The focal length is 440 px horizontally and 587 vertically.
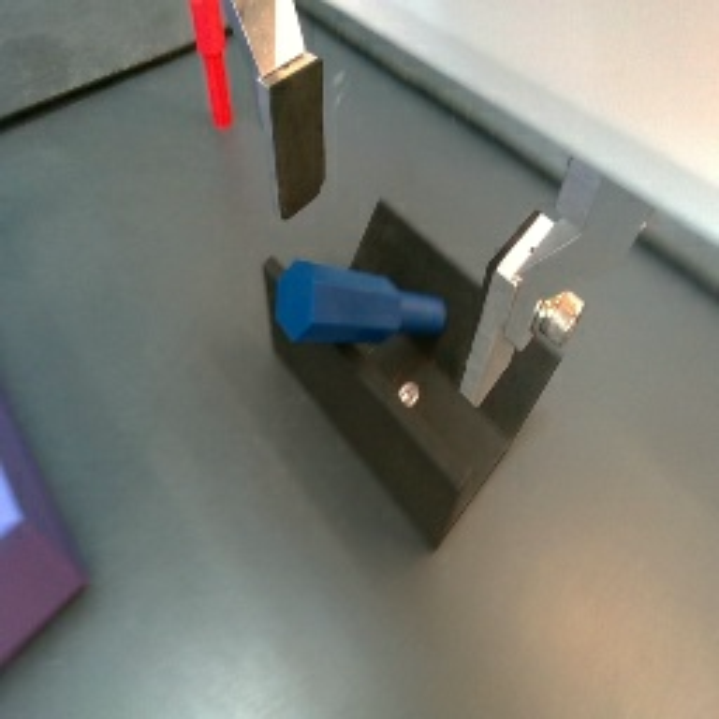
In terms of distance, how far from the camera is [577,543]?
0.666 feet

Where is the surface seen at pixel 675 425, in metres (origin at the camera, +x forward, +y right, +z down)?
(0.236, 0.176, 0.026)

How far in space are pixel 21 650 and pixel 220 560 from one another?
7.8 centimetres

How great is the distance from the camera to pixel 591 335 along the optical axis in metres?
0.265

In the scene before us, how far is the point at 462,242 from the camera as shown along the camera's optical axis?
0.300 m

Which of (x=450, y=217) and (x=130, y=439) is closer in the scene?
(x=130, y=439)

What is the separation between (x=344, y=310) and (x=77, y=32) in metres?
0.350

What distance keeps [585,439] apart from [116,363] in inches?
10.03

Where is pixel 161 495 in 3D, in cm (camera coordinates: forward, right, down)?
(20.6, -8.9, 4.7)

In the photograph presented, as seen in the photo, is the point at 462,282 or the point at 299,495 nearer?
the point at 299,495

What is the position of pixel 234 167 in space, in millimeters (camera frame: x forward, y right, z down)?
(332, -88, -111)

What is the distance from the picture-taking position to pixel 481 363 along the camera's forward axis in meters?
0.119

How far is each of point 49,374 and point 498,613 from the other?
243mm

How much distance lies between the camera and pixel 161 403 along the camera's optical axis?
0.230 meters

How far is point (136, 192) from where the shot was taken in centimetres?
31.3

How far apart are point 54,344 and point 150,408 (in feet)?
0.228

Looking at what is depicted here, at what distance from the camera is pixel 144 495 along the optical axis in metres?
0.205

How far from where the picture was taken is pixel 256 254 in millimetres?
287

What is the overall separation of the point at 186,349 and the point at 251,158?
0.477 feet

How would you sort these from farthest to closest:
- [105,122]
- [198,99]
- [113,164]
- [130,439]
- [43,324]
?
[198,99] → [105,122] → [113,164] → [43,324] → [130,439]

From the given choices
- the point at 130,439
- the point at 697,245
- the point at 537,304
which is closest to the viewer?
the point at 537,304

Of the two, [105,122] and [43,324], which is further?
[105,122]

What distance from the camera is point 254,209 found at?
1.014 feet
